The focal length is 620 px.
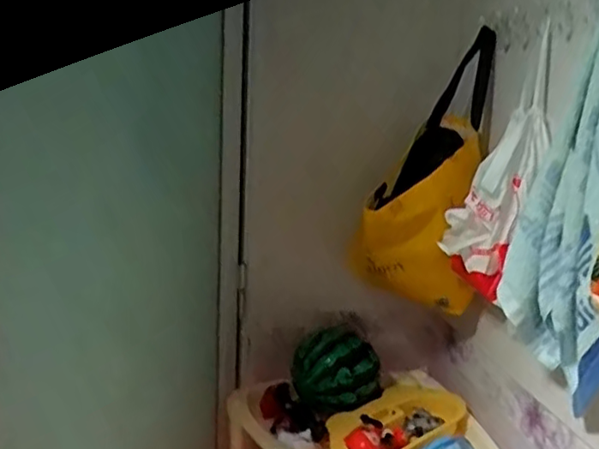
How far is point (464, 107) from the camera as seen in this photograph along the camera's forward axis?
1.02 metres

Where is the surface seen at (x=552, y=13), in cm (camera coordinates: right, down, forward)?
(34.5, -28.8, 84.6)

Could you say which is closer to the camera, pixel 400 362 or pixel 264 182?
pixel 264 182

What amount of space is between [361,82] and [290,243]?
16.03 inches

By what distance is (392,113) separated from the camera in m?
1.42

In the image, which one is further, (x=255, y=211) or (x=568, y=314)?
(x=255, y=211)

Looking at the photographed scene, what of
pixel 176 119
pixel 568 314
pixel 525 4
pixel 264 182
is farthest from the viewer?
pixel 264 182

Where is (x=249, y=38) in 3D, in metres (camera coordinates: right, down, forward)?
(-0.083, -0.311, 1.039)

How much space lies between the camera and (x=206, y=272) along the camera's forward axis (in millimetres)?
1016

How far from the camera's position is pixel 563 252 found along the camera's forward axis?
0.71 metres

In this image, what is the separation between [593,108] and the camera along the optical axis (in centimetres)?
67.8

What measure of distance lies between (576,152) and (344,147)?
0.66 m

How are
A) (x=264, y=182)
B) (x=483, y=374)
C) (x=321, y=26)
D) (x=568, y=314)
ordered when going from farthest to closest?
1. (x=321, y=26)
2. (x=264, y=182)
3. (x=483, y=374)
4. (x=568, y=314)

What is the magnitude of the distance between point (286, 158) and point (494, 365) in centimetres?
51.1

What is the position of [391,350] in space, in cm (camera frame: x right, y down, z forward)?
(18.7, 25.7, 126.8)

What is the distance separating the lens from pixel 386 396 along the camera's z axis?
104.4cm

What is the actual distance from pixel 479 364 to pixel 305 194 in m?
0.45

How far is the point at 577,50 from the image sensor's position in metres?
0.80

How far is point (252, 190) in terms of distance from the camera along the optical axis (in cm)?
106.9

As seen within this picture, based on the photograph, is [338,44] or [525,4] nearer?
[525,4]

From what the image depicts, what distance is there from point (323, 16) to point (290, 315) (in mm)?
601

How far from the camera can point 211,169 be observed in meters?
0.94

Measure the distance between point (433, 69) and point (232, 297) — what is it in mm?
772
